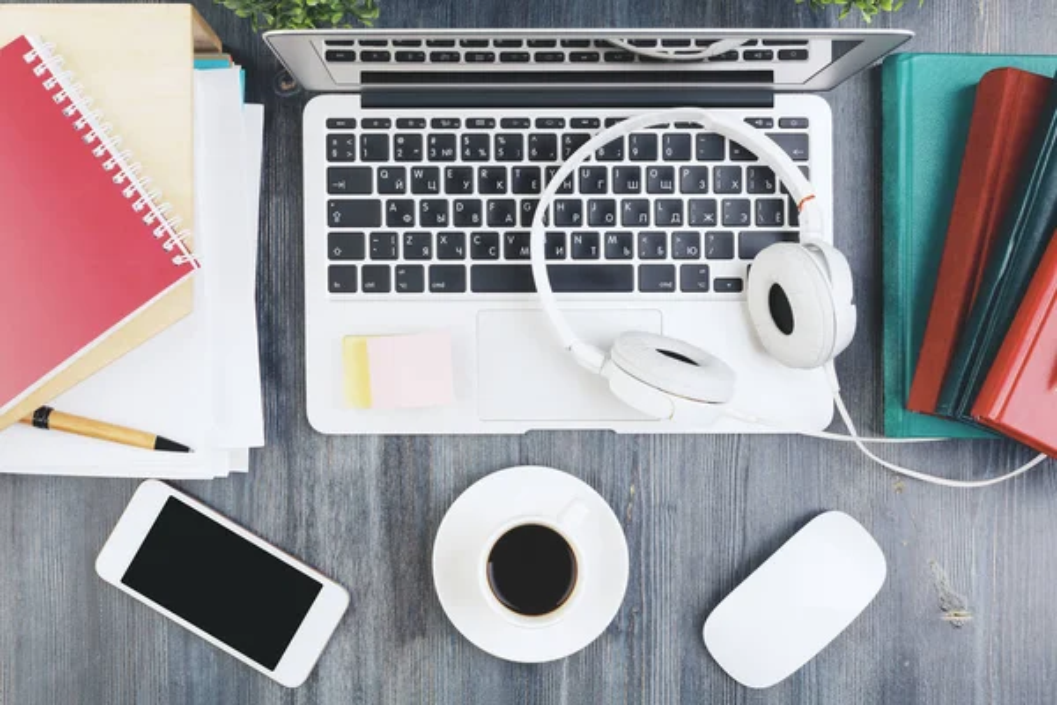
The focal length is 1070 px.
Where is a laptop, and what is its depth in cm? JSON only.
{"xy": [613, 226], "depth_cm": 61.1}
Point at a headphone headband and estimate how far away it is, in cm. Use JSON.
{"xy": [645, 122], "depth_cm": 59.0}
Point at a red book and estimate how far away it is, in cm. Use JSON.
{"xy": [978, 214], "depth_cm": 58.7}
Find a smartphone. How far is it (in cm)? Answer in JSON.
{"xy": [222, 582], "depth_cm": 62.2}
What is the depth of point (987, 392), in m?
0.56
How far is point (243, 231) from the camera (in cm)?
61.9
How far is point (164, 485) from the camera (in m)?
0.62
